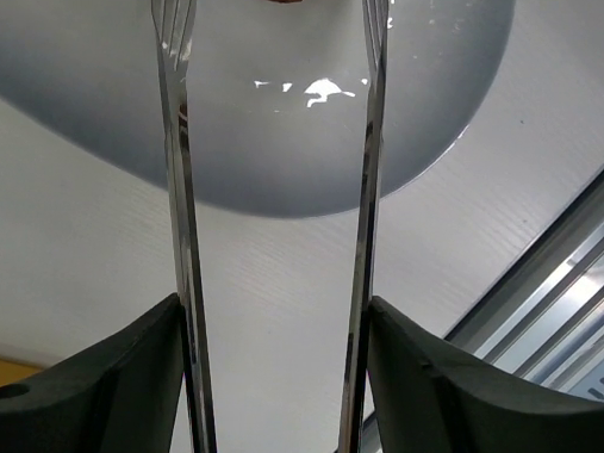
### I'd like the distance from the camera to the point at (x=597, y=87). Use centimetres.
24

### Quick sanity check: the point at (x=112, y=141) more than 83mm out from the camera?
Yes.

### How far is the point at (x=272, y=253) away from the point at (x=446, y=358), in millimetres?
163

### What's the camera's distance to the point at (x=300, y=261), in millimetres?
254

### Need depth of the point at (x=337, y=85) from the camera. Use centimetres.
21

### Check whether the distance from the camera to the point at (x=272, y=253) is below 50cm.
Yes.

